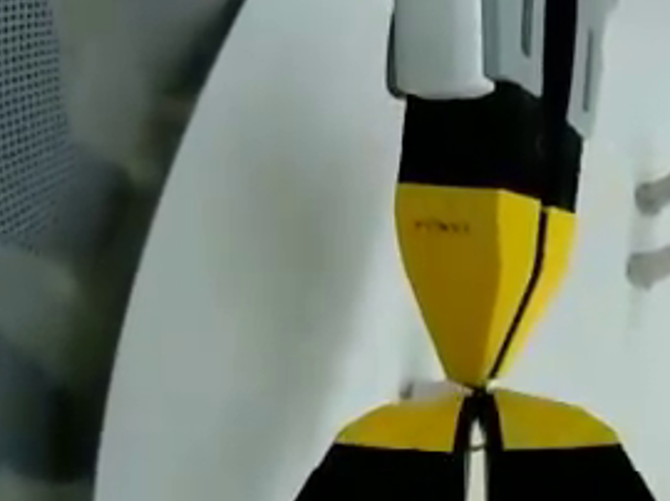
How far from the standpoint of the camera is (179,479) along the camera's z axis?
8.45 inches

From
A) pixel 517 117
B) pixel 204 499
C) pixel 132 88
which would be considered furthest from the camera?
pixel 132 88

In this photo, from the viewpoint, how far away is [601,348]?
0.930 ft

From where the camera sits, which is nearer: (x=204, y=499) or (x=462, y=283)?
(x=462, y=283)

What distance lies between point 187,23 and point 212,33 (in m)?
0.025

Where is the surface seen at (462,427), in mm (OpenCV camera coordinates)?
(22, 33, 91)

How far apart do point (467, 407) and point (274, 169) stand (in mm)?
188

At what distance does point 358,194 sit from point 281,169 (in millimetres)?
42

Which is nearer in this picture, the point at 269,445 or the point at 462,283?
the point at 462,283

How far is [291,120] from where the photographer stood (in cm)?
27.5

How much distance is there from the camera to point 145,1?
0.229m

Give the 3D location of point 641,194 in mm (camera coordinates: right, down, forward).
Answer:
(213, -35, 321)

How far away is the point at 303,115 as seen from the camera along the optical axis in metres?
0.277

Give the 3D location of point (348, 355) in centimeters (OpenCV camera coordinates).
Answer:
(0.5, 5.1, 25.0)

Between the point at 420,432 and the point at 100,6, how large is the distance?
0.719 feet

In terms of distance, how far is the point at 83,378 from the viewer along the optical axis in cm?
25.0

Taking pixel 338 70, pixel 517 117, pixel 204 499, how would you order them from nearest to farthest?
pixel 517 117 < pixel 204 499 < pixel 338 70

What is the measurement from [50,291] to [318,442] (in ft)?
0.477

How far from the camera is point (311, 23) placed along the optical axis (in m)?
0.294

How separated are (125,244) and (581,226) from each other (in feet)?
0.889

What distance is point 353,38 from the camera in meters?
0.299

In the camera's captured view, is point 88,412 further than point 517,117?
Yes

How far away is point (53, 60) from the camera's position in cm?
19.3
